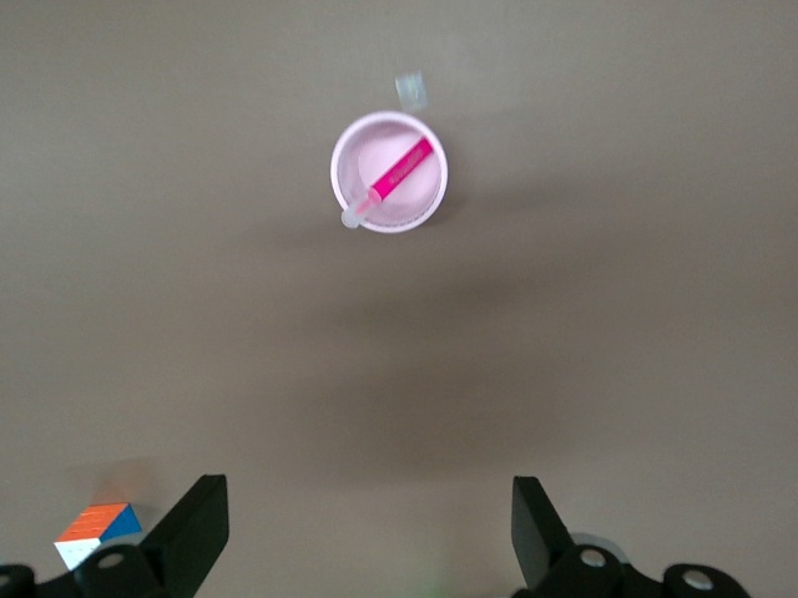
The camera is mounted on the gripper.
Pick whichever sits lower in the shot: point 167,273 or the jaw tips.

the jaw tips

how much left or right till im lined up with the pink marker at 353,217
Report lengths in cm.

2.7 to the left

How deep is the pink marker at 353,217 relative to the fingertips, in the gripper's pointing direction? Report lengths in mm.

212

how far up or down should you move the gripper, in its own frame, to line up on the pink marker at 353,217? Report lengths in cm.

11.0 up

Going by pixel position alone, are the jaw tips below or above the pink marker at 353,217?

below

